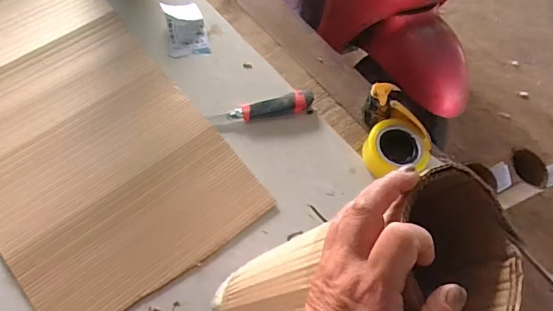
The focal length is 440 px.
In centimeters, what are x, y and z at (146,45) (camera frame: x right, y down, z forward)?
(-27.1, -23.0, 91.9)

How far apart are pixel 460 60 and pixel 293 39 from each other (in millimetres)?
521

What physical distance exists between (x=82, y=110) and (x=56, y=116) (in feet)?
0.153

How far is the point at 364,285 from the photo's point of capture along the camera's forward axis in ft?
0.939

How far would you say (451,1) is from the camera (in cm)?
202.8

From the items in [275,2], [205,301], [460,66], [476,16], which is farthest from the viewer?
[476,16]

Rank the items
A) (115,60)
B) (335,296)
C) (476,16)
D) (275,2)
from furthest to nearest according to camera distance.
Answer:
(476,16), (275,2), (115,60), (335,296)

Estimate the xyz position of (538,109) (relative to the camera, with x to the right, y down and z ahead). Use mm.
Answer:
(1093, -192, 1837)

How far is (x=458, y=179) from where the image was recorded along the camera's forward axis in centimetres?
35.3

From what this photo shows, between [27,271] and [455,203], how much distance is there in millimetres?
650

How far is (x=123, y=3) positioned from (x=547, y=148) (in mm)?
1736

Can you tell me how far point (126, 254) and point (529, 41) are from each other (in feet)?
6.584

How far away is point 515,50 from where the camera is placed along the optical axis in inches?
79.67

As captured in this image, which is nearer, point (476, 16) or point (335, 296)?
point (335, 296)

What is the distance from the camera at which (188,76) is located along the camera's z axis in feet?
2.931

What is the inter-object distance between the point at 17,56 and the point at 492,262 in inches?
37.48

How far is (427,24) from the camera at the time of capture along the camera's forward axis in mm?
1146

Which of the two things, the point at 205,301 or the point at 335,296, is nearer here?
the point at 335,296

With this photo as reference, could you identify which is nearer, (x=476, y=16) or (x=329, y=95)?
(x=329, y=95)

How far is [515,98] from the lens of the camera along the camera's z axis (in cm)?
185.4

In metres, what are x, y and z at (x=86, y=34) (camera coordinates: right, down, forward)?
(-0.400, -0.256, 0.930)

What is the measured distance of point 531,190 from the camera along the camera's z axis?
1.204 metres

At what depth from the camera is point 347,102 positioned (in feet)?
2.957
